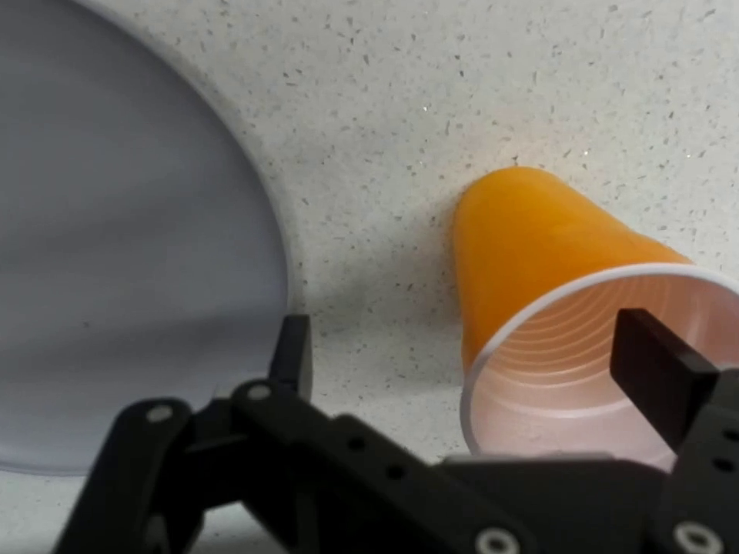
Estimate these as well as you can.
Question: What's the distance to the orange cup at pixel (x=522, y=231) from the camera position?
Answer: It's roughly 18.6cm from the lens.

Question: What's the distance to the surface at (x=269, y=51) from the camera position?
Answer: It's roughly 22.7cm from the lens.

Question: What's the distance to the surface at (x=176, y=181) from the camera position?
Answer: It's roughly 24.7cm from the lens.

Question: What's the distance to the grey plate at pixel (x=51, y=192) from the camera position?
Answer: It's roughly 24.9cm from the lens.

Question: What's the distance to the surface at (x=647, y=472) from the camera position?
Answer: It's roughly 9.6cm from the lens.

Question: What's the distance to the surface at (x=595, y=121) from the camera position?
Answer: It's roughly 24.5cm from the lens.

